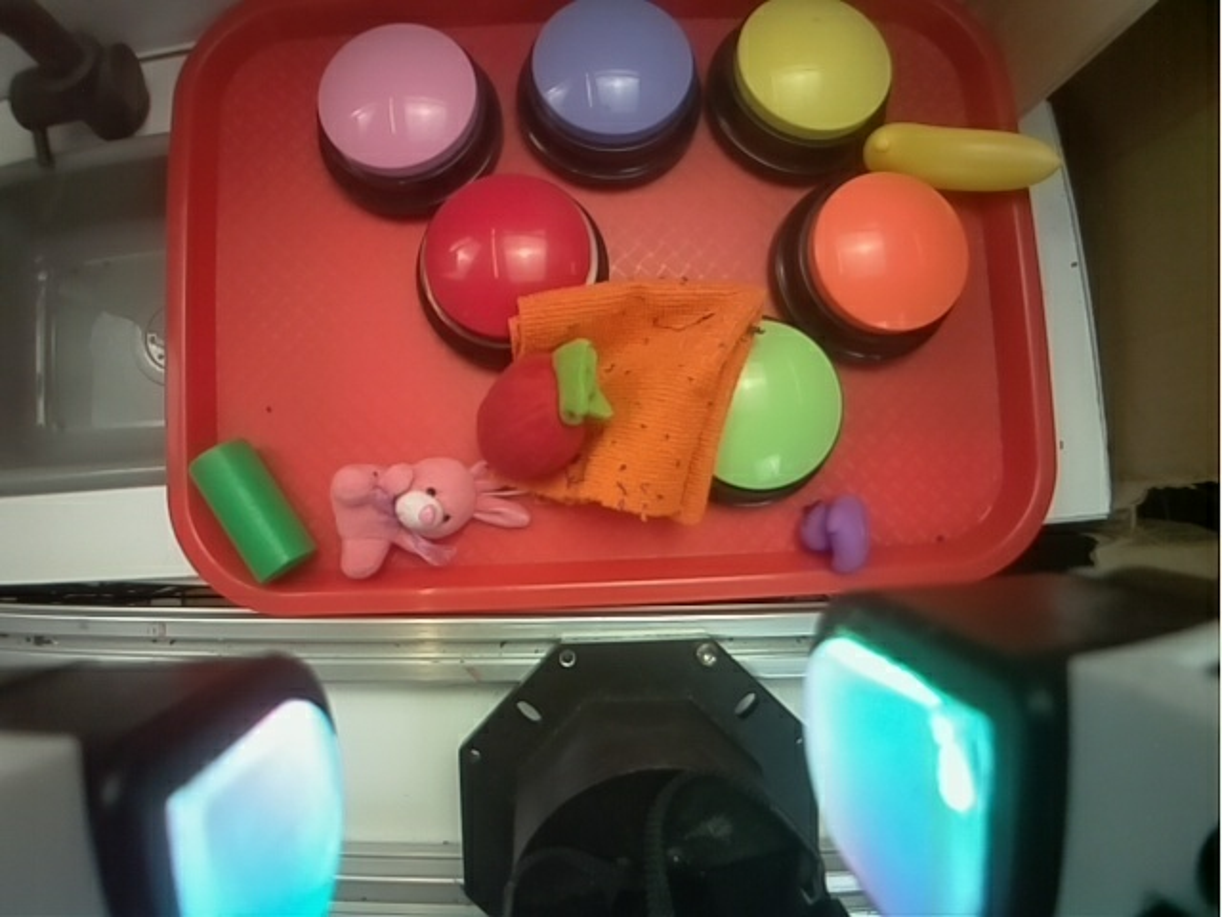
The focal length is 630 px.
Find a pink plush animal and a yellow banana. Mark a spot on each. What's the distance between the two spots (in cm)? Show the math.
Pink plush animal: pixel (403, 512), depth ≈ 25.3 cm
Yellow banana: pixel (963, 155), depth ≈ 26.0 cm
Offset in the image plane ≈ 28.3 cm
Depth offset = 26.0 - 25.3 = 0.7 cm
Distance = √(offset in the image plane² + depth offset²) = √(28.3² + 0.7²) = 28.3 cm
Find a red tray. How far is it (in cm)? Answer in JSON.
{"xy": [247, 287], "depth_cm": 28.6}
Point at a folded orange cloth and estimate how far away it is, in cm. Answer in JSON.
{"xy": [650, 392], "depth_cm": 23.4}
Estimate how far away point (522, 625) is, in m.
0.27
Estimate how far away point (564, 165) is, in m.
0.28
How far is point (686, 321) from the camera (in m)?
0.24
